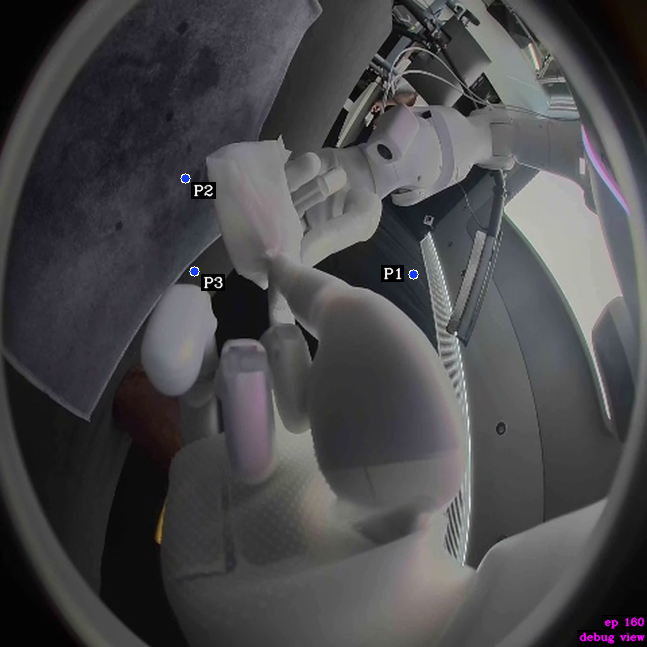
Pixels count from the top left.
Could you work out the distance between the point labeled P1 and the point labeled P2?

My estimate is 206.7 cm.

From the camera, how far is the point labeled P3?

I'd say 23.9 cm.

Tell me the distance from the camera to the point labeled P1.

It's roughly 180.4 cm from the lens.

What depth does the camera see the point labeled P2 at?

Roughly 12.3 cm from the viewpoint.

